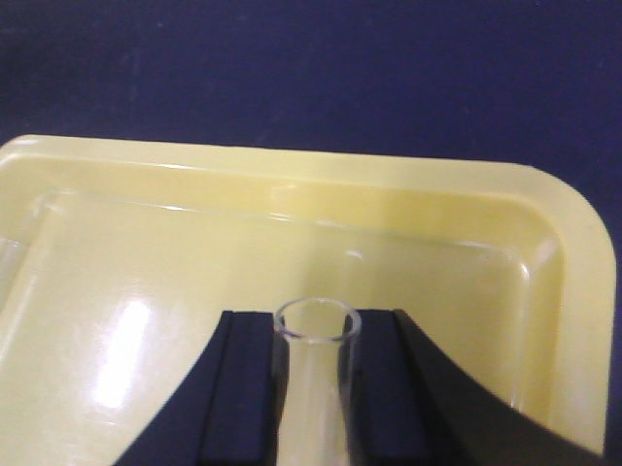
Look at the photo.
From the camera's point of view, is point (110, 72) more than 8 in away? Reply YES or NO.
YES
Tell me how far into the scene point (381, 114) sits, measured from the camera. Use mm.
233 mm
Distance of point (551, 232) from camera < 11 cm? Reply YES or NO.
NO
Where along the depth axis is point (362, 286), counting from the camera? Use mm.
204 mm
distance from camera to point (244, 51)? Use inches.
11.2 in
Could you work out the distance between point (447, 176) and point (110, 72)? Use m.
0.256 m
